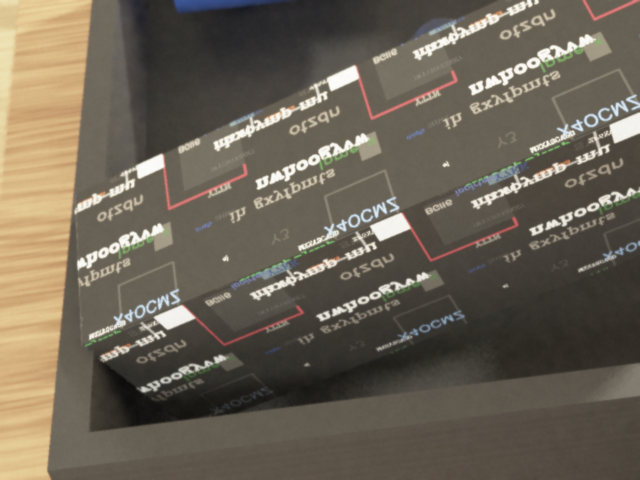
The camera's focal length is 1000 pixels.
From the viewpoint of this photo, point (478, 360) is 39.0 cm away.
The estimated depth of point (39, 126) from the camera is 51.3 cm.
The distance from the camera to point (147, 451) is 28.6 cm.
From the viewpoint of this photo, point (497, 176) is 28.4 cm away.
